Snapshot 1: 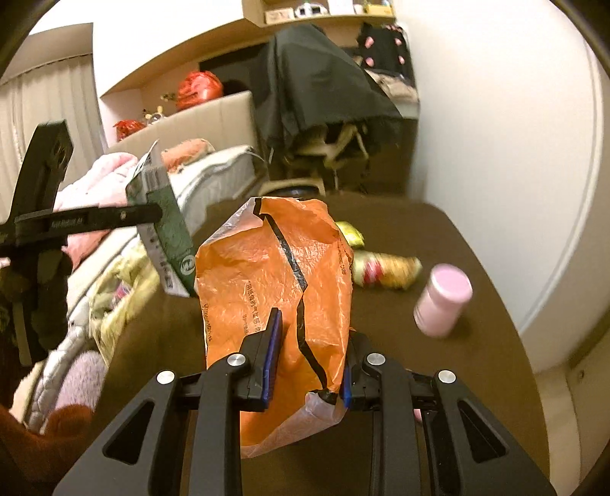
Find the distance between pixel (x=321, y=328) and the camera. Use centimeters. 9.3 centimetres
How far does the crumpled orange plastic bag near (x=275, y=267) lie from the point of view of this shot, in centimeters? 13.9 centimetres
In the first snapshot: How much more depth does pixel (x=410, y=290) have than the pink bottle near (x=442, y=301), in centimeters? 8.9 centimetres
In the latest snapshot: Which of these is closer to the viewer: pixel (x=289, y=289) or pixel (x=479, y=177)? Pixel (x=289, y=289)
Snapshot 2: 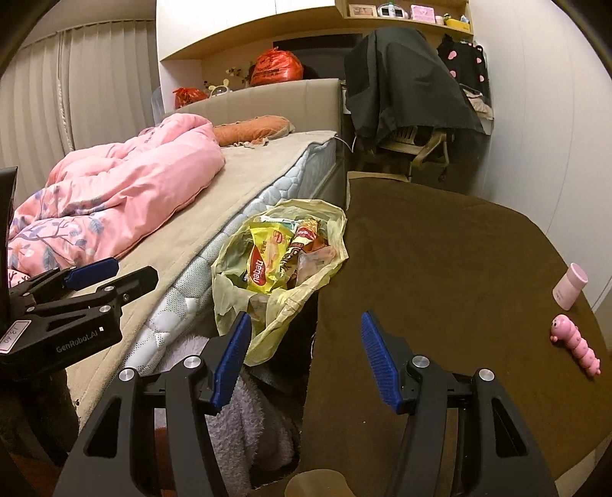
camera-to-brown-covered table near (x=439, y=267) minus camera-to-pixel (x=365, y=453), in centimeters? 16.0 centimetres
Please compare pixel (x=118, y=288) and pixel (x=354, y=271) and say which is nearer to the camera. Pixel (x=118, y=288)
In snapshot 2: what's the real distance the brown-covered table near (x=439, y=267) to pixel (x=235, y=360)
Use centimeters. 29.7 centimetres
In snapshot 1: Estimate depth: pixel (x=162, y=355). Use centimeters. 22.2 centimetres
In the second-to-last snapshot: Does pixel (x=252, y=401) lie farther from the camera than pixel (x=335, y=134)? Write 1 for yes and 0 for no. 0
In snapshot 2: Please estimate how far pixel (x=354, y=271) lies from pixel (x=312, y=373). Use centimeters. 13.9 centimetres
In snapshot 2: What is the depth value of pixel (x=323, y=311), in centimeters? 25.7 centimetres
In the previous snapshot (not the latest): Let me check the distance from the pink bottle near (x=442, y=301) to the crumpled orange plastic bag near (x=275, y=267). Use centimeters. 17.3 centimetres
